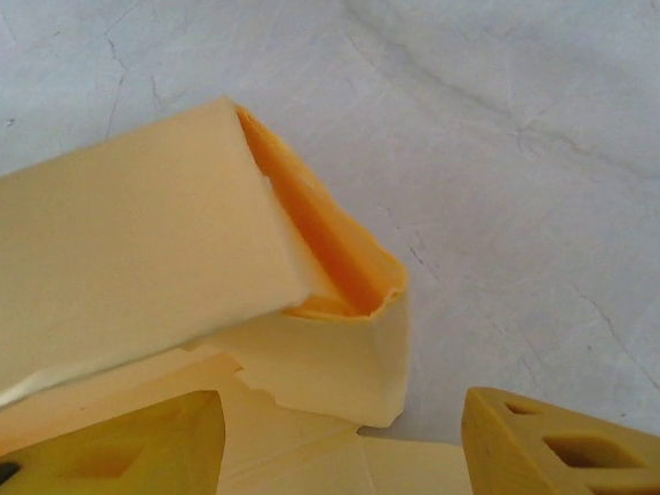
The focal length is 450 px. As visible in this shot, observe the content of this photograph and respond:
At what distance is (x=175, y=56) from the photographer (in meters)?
0.225

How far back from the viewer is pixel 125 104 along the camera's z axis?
0.215 metres

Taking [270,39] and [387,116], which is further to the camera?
[270,39]

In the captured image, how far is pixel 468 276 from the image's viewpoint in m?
0.160

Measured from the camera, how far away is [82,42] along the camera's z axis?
0.779ft

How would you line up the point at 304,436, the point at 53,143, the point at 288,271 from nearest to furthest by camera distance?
1. the point at 288,271
2. the point at 304,436
3. the point at 53,143

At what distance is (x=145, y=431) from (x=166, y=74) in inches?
7.60

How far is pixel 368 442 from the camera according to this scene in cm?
14.0

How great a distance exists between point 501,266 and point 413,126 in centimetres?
7.1

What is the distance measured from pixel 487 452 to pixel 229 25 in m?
0.228

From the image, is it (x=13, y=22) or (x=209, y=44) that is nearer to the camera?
(x=209, y=44)

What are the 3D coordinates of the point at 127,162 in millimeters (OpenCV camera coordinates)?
(-30, -13, 67)

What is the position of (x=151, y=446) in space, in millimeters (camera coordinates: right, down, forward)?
(-27, 31, 69)

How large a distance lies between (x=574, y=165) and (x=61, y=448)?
0.184m

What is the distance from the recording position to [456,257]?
0.163 m

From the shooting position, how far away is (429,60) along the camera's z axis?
205 mm

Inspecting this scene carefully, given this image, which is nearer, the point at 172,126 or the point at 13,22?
the point at 172,126

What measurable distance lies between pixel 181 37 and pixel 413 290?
0.178 m

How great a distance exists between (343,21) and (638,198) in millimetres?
155

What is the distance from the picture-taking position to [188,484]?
0.074 meters

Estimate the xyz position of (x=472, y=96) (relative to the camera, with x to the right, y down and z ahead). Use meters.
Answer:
(0.062, -0.066, 0.194)

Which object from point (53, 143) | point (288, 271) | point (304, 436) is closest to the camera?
point (288, 271)

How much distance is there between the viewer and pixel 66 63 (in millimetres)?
232
